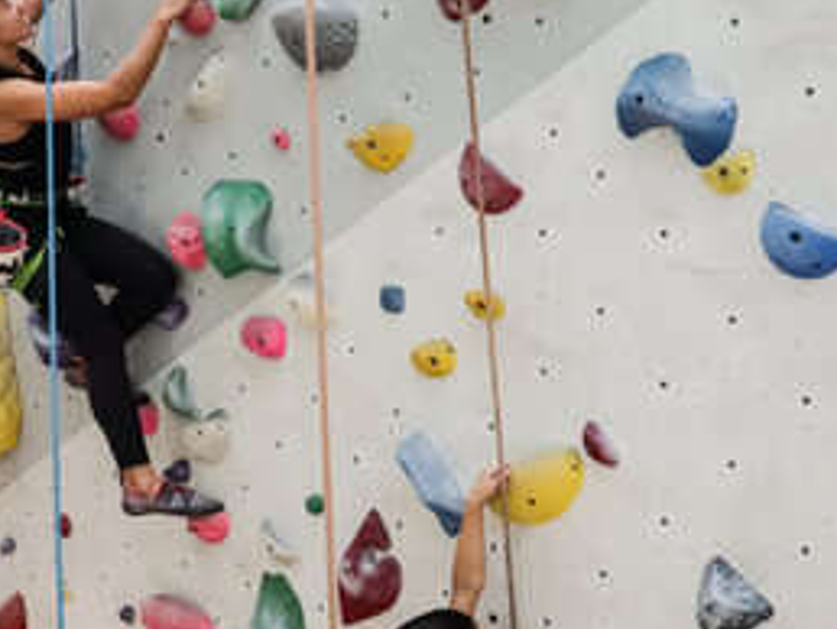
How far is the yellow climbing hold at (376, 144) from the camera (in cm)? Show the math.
Endpoints: (346, 145), (413, 145)
Physical span ≈ 9.3 cm
Span in pixels = 413 - 346 = 67 px
Focal length ≈ 1340 px
Distance from the camera = focal length · physical span / span in pixels = 1340 · 9.3 / 67 = 186.0 cm
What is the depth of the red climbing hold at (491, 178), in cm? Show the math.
Endpoints: (461, 153), (517, 206)
Physical span ≈ 10.1 cm
Span in pixels = √((517 - 461)² + (206 - 153)²) = 77 px
Distance from the camera = focal length · physical span / span in pixels = 1340 · 10.1 / 77 = 175.8 cm
